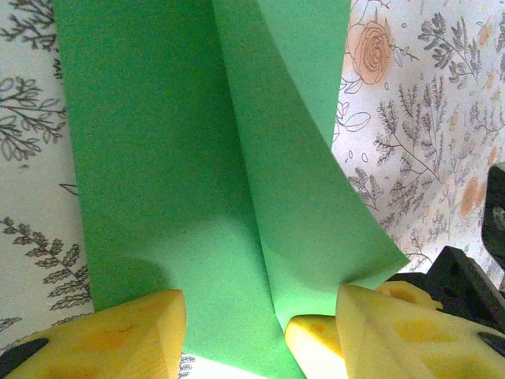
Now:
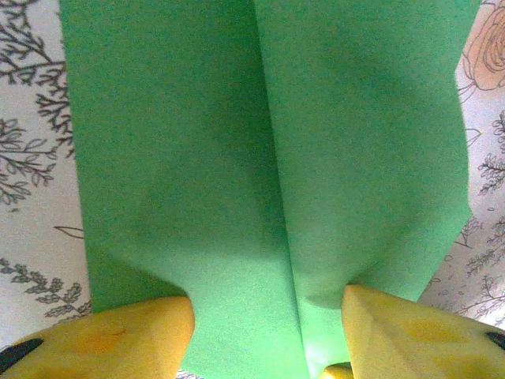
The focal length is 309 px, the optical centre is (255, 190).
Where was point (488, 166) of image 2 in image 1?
[379, 142]
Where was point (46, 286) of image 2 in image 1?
[46, 248]
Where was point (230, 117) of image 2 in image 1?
[203, 91]
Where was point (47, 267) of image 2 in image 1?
[49, 226]
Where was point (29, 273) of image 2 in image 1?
[32, 234]
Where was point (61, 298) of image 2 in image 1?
[60, 261]
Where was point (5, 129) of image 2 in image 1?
[24, 88]
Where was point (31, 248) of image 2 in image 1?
[36, 206]
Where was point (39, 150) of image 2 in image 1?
[52, 109]
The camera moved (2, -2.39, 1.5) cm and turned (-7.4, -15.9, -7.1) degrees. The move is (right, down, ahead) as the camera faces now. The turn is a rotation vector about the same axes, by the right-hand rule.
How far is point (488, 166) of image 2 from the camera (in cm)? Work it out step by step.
In image 1: (379, 142)
Lens distortion: small
With the camera's turn undone = (379, 142) rotated by (7.4, 15.9, 7.1) degrees = (509, 113)
Disparity in y = 113 - 166 = -53 px
Pixels from centre = 113 - 190 = -77 px
Depth = (focal length * move down - pixels from centre * move ahead) / disparity = (309 * (-2.39) - (-77) * 1.5) / (-53) = (-738.51 - (-115.5)) / (-53) = -623.01 / (-53) = 11.8 cm
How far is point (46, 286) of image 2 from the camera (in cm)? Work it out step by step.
In image 1: (46, 248)
Lens distortion: small
With the camera's turn undone = (46, 248) rotated by (7.4, 15.9, 7.1) degrees = (153, 185)
Disparity in x = 153 - 46 = 107 px
Pixels from centre = 153 - 255 = -102 px
Depth = (focal length * move right - pixels from centre * move ahead) / disparity = (309 * 2 - (-102) * 1.5) / 107 = (618 - (-153)) / 107 = 771 / 107 = 7.2 cm
